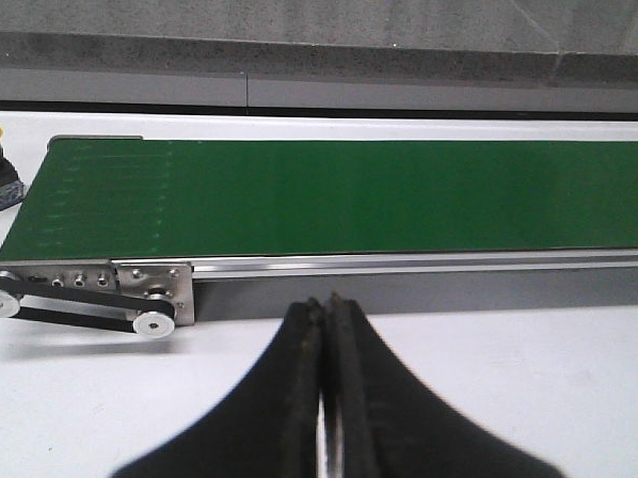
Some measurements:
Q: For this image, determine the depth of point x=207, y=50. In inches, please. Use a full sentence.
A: Along the camera's viewing axis, point x=207, y=50 is 22.7 inches out.
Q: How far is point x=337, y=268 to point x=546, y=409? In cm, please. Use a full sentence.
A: Point x=337, y=268 and point x=546, y=409 are 17.9 centimetres apart.
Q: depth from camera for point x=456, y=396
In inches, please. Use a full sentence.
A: Relative to the camera, point x=456, y=396 sits at a depth of 15.1 inches.
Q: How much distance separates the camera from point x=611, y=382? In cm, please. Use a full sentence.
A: Measured from the camera, point x=611, y=382 is 40.1 centimetres away.
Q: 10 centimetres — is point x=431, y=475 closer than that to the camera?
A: yep
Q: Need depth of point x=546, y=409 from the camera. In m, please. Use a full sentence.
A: The distance from the camera to point x=546, y=409 is 0.381 metres.
